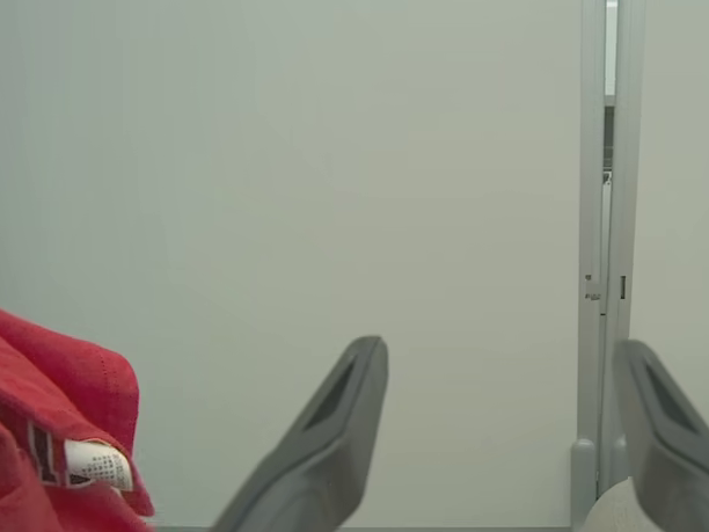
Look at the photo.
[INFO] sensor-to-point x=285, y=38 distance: 84.3 centimetres.
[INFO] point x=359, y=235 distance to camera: 85.9 centimetres.
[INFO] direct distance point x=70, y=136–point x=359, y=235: 45.1 centimetres.
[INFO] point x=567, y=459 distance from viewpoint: 82.7 centimetres.
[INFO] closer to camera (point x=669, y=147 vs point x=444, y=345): Point x=669, y=147.
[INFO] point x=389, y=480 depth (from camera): 90.2 centimetres.
